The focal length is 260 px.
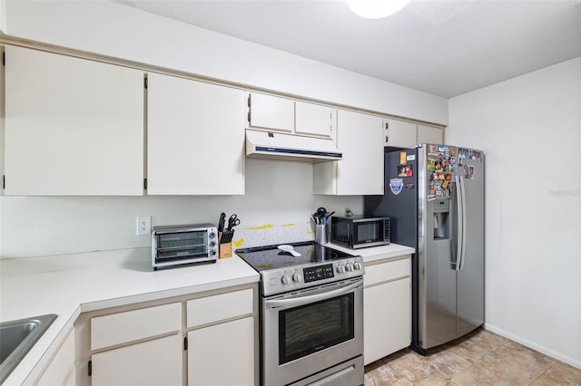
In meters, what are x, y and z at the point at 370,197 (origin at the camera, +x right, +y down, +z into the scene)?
(0.85, 0.05, 2.70)

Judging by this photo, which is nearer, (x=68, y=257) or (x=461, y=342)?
(x=68, y=257)

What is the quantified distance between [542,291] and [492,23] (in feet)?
7.20

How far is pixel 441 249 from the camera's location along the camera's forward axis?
7.35 ft

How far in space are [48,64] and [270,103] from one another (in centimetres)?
127

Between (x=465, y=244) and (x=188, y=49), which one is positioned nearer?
(x=188, y=49)

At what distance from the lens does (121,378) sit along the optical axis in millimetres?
1234

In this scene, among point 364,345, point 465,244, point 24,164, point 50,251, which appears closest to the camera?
point 24,164

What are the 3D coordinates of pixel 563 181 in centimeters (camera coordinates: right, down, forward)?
(222, -9, 209)

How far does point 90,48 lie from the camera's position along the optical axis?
1.41 m

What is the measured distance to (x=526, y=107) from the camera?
2.32 metres

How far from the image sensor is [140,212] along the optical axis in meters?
1.79

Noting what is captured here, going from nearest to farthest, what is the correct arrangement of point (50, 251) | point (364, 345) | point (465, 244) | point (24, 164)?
point (24, 164), point (50, 251), point (364, 345), point (465, 244)

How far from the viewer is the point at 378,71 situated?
2.29 metres

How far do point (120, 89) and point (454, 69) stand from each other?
258cm

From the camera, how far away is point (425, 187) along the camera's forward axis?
7.04ft

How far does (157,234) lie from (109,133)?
642mm

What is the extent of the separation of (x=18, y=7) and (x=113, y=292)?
150 centimetres

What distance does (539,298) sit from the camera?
2.22 metres

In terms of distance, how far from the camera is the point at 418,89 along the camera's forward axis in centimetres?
268

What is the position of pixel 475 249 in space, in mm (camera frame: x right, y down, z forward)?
(1780, 547, 2477)

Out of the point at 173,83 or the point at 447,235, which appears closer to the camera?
the point at 173,83

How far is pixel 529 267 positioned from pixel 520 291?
0.79 feet
